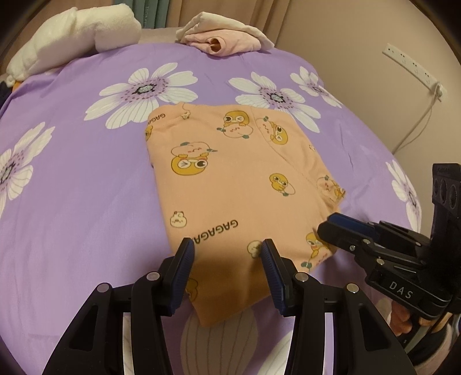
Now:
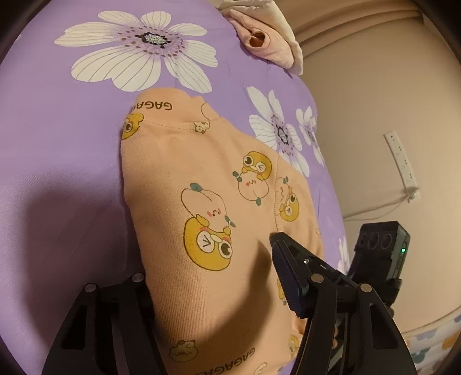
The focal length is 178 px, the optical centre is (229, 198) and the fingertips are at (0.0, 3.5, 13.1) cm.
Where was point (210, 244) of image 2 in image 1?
[187, 164]
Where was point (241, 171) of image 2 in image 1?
[223, 126]
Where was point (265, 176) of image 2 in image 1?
[246, 122]
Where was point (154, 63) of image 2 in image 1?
[152, 101]
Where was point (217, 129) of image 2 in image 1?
[197, 112]
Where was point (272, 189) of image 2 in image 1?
[255, 127]
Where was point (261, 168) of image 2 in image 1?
[240, 119]
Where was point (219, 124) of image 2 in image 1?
[198, 108]
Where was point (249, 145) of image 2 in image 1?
[225, 110]
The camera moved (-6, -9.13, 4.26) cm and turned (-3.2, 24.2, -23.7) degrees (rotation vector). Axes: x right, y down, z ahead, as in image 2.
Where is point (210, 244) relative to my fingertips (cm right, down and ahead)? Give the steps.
Same point in image 1: (187, 164)
Lens distortion: small
Corrected for the turn = (187, 164) rotated by (3.2, -24.2, 23.7) degrees = (119, 111)
Shift in y = 111 - 244 = -133 px
Pixels from centre = 111 - 198 = -87 px
Depth = (focal length · move down - pixels from centre · move ahead) / shift = (178 · (-9.13) - (-87) · 4.26) / (-133) = (-1625.14 - (-370.62)) / (-133) = -1254.52 / (-133) = 9.4 cm
Right of the camera = (x - centre x) · depth / focal length = (210 - 229) · 9.4 / 178 = -1.0 cm
Down from the camera = (y - centre y) · depth / focal length = (244 - 198) · 9.4 / 178 = 2.4 cm
From the fingertips = (right, down, depth) - fingertips = (-1.0, 2.4, 9.4) - (0.0, 3.5, 13.1) = (-1.0, -1.1, -3.7) cm
Would closing now pinch that exact spot? no
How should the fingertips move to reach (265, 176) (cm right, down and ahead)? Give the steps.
Same point in image 1: (246, 122)
Lens distortion: too large to triangulate
Depth by eye ≈ 16.5 cm
Right of the camera = (x - centre x) · depth / focal length = (265 - 229) · 16.5 / 178 = 3.3 cm
Down from the camera = (y - centre y) · depth / focal length = (176 - 198) · 16.5 / 178 = -2.0 cm
From the fingertips = (right, down, depth) - fingertips = (3.3, -2.0, 16.5) - (0.0, 3.5, 13.1) = (3.3, -5.5, 3.4) cm
Would closing now pinch that exact spot? no
